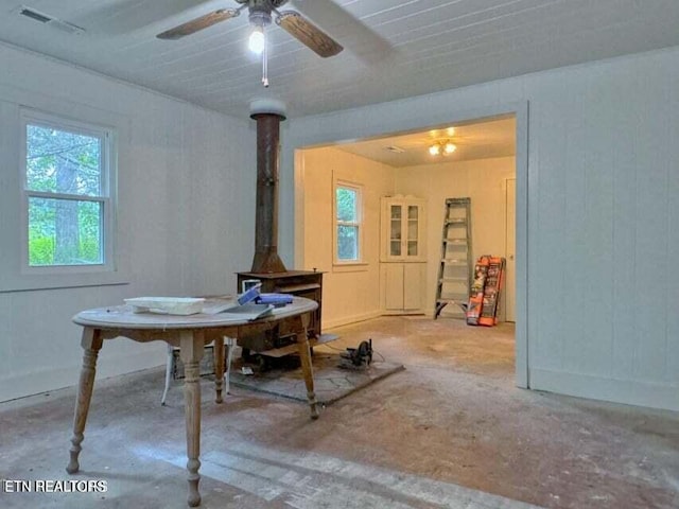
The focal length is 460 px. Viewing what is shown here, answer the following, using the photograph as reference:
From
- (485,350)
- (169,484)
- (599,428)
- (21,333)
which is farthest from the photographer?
(485,350)

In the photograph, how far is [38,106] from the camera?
10.6ft

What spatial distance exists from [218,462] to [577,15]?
3103 millimetres

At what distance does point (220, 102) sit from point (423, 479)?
3.57 metres

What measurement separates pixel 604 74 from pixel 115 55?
344 cm

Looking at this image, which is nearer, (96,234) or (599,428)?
(599,428)

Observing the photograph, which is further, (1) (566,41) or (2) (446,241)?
(2) (446,241)

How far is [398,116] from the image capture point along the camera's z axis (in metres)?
4.15

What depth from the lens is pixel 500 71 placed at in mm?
3463

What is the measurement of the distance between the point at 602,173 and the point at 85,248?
12.7 ft

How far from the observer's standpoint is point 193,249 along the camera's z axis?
14.3ft

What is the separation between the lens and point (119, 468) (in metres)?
2.18

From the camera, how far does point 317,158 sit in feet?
19.3

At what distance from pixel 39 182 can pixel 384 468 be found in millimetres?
3008

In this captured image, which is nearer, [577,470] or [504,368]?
[577,470]

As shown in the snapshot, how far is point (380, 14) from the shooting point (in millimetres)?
2602

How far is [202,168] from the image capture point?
4426mm

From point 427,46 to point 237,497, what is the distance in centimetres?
282

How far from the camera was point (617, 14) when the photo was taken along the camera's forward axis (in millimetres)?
2602

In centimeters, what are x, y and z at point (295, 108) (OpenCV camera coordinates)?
(-42, -140, 442)

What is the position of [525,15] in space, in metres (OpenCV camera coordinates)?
(1.06, -1.36, 2.63)

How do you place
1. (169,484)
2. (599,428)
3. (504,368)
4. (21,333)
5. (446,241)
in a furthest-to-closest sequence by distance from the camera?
(446,241) > (504,368) > (21,333) > (599,428) > (169,484)

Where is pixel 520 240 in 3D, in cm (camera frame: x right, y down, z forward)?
(139, -11, 354)
